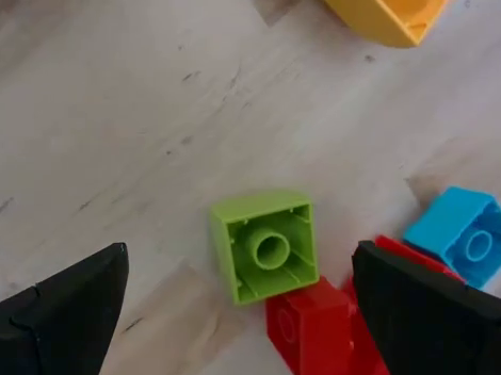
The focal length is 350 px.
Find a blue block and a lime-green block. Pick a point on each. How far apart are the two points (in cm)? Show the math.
Blue block: pixel (464, 230), depth ≈ 13.8 cm
Lime-green block: pixel (262, 222), depth ≈ 12.0 cm
Offset in the image plane ≈ 8.5 cm
Depth offset = 13.8 - 12.0 = 1.8 cm
Total distance = sqrt(offset in the image plane^2 + depth offset^2) = sqrt(8.5^2 + 1.8^2) = 8.7 cm
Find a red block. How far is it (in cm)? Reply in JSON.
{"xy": [307, 312], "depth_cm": 11.6}
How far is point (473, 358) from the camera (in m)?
0.06
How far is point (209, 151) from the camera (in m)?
0.13
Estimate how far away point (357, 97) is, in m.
0.14
